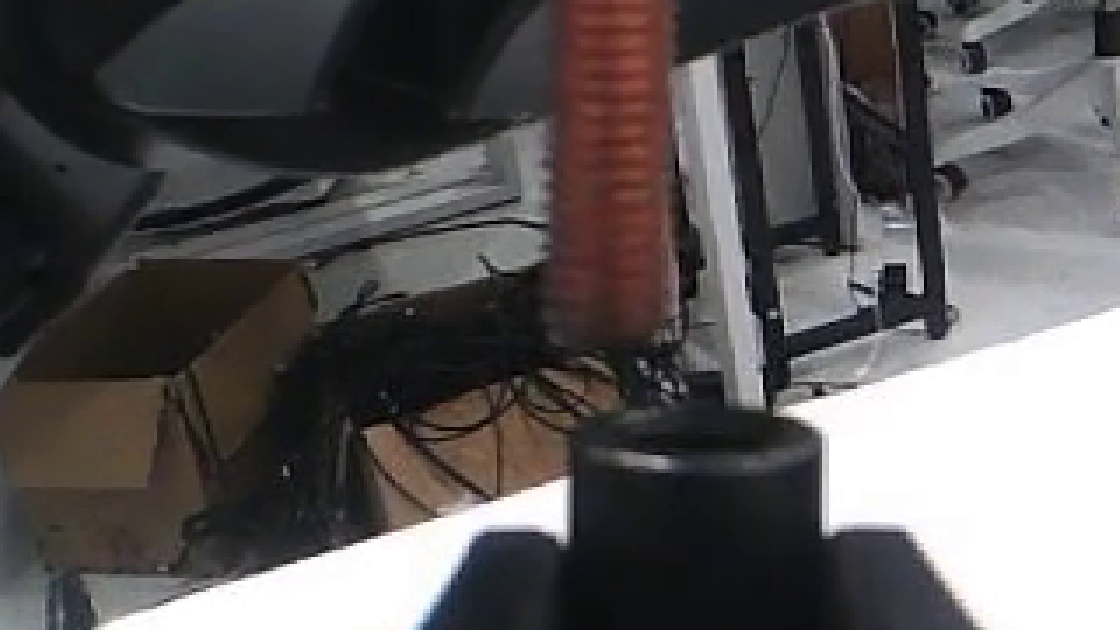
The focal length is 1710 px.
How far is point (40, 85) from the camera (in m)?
0.171
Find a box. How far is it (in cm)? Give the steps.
Pixel: (124, 421)
Edges: (38, 540), (264, 264)
Span in the image = sqrt((264 - 38)**2 + (540 - 264)**2) = 357 px
Real span ~ 44.7 cm
Distance = focal length * real span / span in the image = 1710 * 44.7 / 357 = 214.1 cm
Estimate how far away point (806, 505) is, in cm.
11.2
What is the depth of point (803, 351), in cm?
232.5
